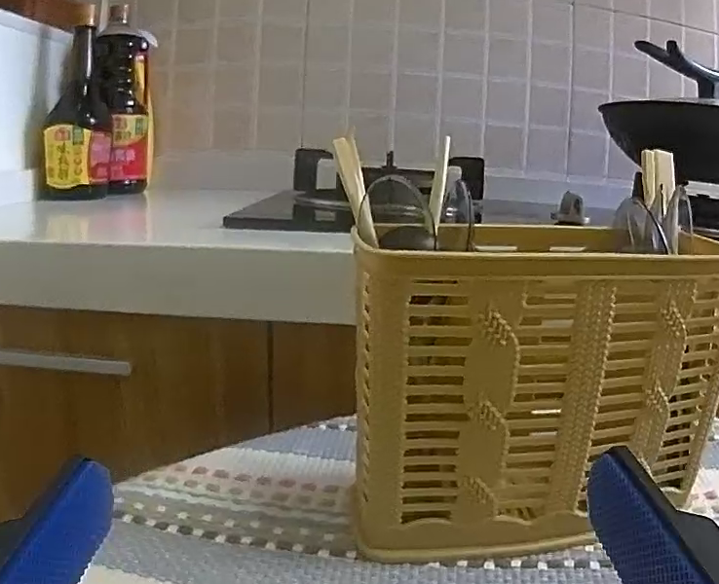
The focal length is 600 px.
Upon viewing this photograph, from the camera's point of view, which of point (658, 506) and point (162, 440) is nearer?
point (658, 506)

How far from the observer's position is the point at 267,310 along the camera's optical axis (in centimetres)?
40.3

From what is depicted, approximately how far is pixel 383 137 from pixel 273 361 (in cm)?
63.3

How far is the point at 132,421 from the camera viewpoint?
44.0 cm

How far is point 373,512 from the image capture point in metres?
0.258

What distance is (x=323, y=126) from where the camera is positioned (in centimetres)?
96.3

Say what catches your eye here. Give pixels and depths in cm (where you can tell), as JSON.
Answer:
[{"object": "tan plastic utensil basket", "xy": [547, 386], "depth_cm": 23.9}, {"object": "white kitchen counter", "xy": [40, 231]}]

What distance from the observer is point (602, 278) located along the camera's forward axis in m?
0.229

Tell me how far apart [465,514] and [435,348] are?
0.083 m

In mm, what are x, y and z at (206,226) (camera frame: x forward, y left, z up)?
(493, 129, 56)

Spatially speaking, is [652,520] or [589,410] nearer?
[652,520]

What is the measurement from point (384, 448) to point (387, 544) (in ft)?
0.171

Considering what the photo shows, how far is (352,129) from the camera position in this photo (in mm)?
965

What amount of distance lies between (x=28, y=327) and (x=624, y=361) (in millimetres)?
414

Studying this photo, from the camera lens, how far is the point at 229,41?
0.930 meters

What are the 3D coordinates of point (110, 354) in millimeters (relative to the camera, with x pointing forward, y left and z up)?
(423, 188, -47)

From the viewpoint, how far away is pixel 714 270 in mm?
236

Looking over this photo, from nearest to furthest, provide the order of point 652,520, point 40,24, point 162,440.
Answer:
point 652,520 < point 162,440 < point 40,24
